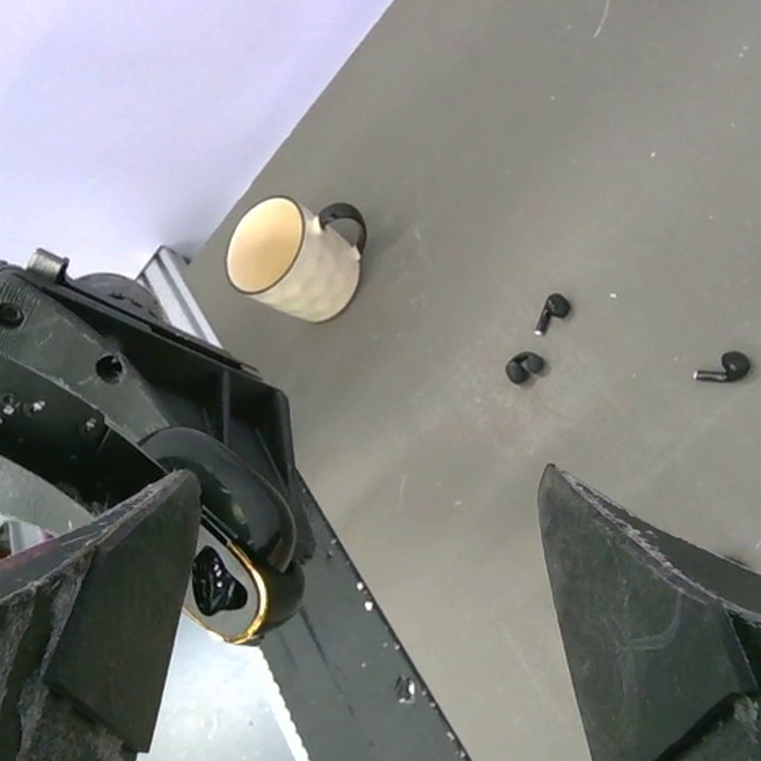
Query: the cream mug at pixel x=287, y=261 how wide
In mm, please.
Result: 115 mm
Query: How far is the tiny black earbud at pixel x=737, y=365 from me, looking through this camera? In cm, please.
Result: 38 cm
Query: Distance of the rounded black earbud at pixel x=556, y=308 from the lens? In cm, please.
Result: 46 cm
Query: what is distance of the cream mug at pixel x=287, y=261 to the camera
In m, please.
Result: 0.53 m
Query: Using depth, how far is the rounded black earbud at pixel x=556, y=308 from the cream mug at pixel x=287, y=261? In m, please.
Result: 0.22 m
